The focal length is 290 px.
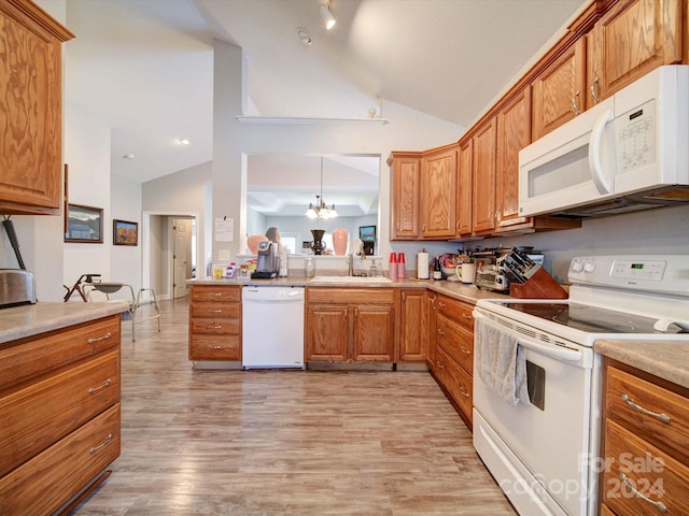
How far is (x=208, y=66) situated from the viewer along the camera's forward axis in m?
3.74

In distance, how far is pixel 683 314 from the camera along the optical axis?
43.2 inches

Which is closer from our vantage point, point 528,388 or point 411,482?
point 528,388

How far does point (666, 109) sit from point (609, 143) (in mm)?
180

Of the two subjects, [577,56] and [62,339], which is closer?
[62,339]

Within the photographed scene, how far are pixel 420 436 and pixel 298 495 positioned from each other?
797 mm

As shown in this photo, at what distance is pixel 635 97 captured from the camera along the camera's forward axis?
1.01 m

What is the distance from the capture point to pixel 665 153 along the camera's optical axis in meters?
0.93

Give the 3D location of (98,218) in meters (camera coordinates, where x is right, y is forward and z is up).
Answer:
(-3.84, 4.46, 0.61)

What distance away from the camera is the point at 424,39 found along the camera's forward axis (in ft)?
7.45

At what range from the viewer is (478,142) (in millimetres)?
2406

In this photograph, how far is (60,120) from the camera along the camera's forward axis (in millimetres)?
1418

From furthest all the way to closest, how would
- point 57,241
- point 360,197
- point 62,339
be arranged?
point 360,197 > point 57,241 > point 62,339

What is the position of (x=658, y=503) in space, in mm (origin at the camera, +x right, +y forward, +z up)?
(765, 696, -600)

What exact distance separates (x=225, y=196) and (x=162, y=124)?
2.75 m

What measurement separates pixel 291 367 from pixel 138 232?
17.4 feet

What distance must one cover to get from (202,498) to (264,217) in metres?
10.2

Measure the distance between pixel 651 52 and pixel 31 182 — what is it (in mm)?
2542

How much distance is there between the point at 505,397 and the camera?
122cm

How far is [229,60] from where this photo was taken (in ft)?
10.6

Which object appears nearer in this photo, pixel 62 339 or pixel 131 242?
pixel 62 339

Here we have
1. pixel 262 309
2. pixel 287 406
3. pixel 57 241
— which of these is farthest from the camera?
pixel 262 309

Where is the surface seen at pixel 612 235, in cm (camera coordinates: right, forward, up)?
(144, 153, 12)
